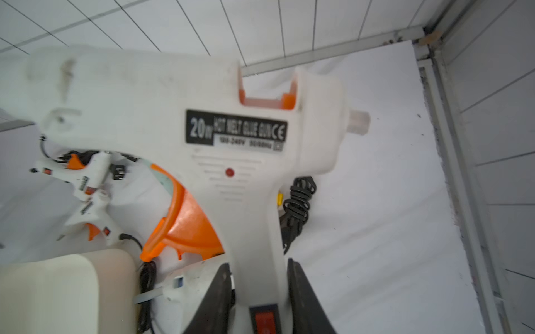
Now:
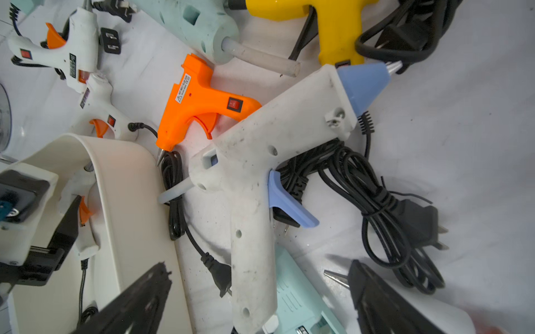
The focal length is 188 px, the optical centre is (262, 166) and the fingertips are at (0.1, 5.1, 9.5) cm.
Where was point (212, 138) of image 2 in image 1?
[181, 259]
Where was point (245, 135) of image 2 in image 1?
[201, 275]
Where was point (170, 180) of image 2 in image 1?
[145, 284]
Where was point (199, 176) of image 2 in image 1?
[169, 292]
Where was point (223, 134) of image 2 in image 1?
[190, 267]
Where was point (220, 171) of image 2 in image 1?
[182, 292]
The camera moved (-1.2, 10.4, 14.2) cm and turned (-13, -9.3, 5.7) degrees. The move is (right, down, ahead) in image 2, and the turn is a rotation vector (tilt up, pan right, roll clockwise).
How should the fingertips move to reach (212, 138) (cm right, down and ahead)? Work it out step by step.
Match in image 1: (181, 259)
Lens distortion: small, but non-square pixels can throw off triangulation
Estimated depth ≈ 20.3 cm
Right of the camera = (x - centre x) * depth / focal length = (212 - 262) * 20.3 / 188 = -5.4 cm
Down from the camera = (y - centre y) * depth / focal length = (138 - 166) * 20.3 / 188 = -3.0 cm
From the fingertips = (right, down, depth) - fingertips = (-5.4, -3.0, 20.3) - (0.1, 5.1, 9.5) = (-5.5, -8.1, 10.8) cm
Between the fingers? no
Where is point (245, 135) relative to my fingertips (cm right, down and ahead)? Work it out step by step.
Match in image 1: (201, 275)
Lens distortion: small, but non-square pixels can throw off triangulation
Estimated depth ≈ 13.5 cm
Right of the camera = (x - centre x) * depth / focal length = (245 - 262) * 13.5 / 188 = -1.2 cm
Down from the camera = (y - centre y) * depth / focal length = (135 - 166) * 13.5 / 188 = -2.2 cm
From the fingertips = (right, down, depth) - fingertips = (-1.2, -2.2, 13.5) - (0.1, 5.1, 9.5) = (-1.3, -7.3, 4.0) cm
Between the fingers? no
